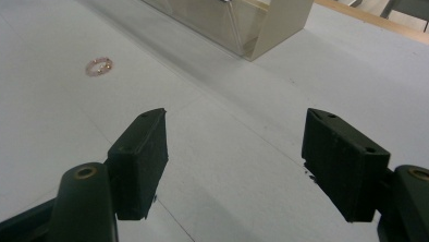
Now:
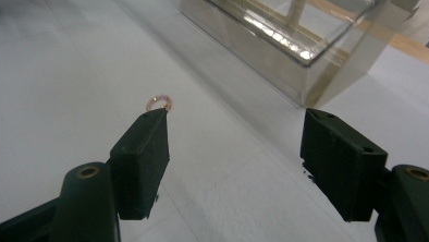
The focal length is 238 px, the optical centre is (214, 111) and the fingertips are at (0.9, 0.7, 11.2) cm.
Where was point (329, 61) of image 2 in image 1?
[256, 7]
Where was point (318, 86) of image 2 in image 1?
[253, 36]
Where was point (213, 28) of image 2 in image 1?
out of view
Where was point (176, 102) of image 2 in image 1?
[117, 62]
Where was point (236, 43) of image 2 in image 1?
[176, 8]
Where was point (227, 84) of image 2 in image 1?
[169, 45]
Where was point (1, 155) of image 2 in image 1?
out of view
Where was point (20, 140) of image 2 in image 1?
out of view
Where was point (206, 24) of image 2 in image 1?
out of view
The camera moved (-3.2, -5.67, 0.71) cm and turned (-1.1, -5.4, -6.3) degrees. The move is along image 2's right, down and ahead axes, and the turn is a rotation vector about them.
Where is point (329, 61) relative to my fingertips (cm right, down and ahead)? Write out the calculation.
In image 1: (256, 7)
Lens distortion: small
Without the rotation = (256, 7) rotated by (1.1, 5.4, 6.3) degrees = (292, 6)
Disparity in y = 6 - 61 = -55 px
Pixels from centre = 6 - 111 = -105 px
Depth = (focal length · move down - pixels from centre · move ahead) / disparity = (238 · (-5.67) - (-105) · 0.71) / (-55) = (-1349.46 - (-74.55)) / (-55) = -1274.91 / (-55) = 23.2 cm
Right of the camera ≈ 11.4 cm
Down from the camera ≈ -5.0 cm
From the fingertips = (right, down, depth) - fingertips = (11.4, -5.0, 23.2) - (0.9, 0.7, 11.2) = (10.5, -5.7, 12.0) cm
Between the fingers? no
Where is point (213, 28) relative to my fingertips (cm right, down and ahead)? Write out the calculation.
In image 1: out of view, so can't triangulate
Estimated depth ≈ 32.6 cm
Right of the camera = (x - centre x) · depth / focal length = (213 - 214) · 32.6 / 238 = -0.1 cm
Down from the camera = (y - centre y) · depth / focal length = (28 - 111) · 32.6 / 238 = -11.4 cm
From the fingertips = (right, down, depth) - fingertips = (-0.1, -11.4, 32.6) - (0.9, 0.7, 11.2) = (-1.0, -12.1, 21.4) cm
Between the fingers? no
